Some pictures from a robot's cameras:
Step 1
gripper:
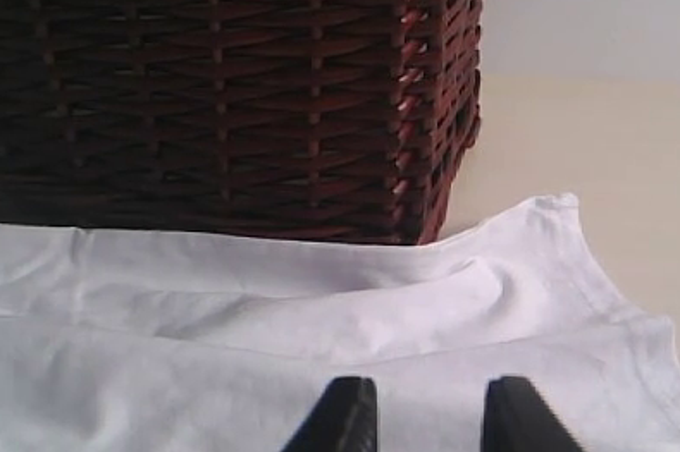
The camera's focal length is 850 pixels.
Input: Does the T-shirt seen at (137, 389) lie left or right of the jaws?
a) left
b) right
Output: a)
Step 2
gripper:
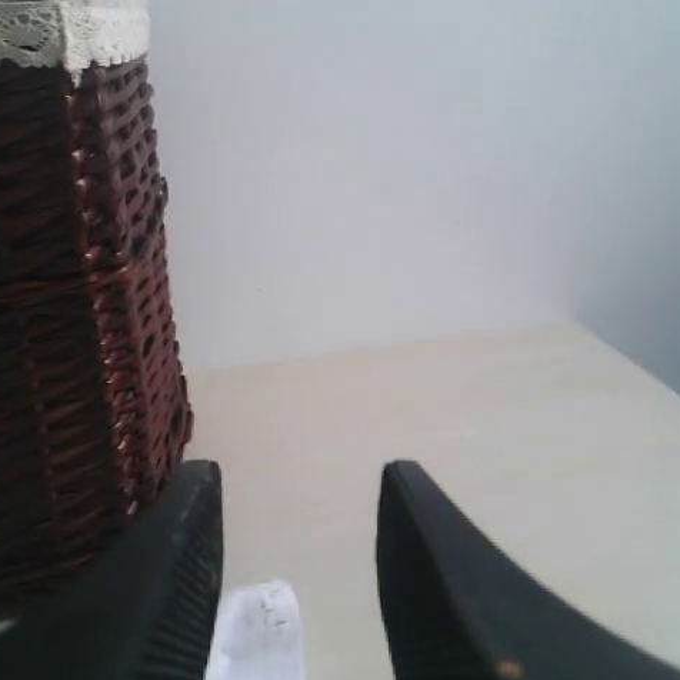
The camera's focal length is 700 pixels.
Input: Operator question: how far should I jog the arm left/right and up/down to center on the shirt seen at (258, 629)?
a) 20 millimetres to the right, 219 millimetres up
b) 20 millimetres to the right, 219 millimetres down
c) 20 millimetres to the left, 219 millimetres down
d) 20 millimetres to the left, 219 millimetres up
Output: c)
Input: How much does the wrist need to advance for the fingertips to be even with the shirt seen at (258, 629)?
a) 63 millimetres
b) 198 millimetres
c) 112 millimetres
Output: b)
